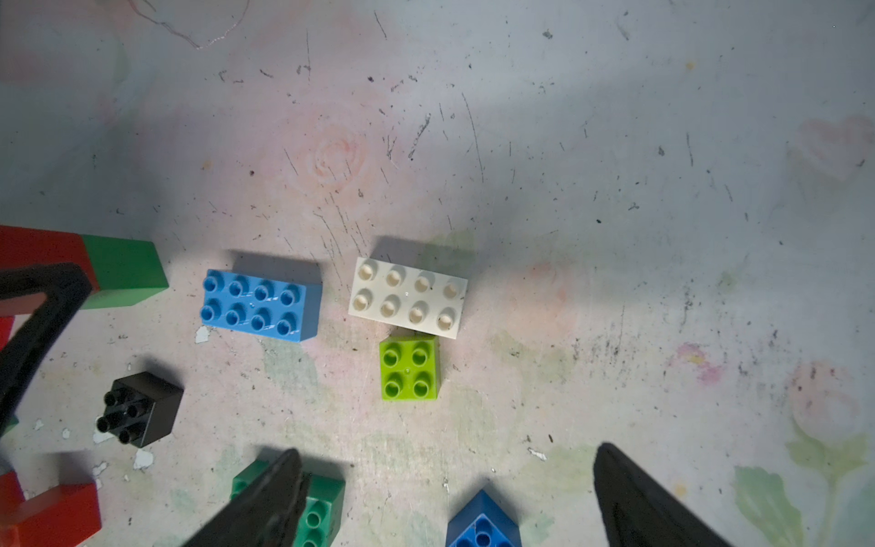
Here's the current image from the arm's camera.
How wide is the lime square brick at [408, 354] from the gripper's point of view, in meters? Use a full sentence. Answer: The lime square brick at [408, 354] measures 0.03 m across.
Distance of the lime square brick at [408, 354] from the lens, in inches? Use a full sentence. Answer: Measured from the camera, the lime square brick at [408, 354] is 7 in away.
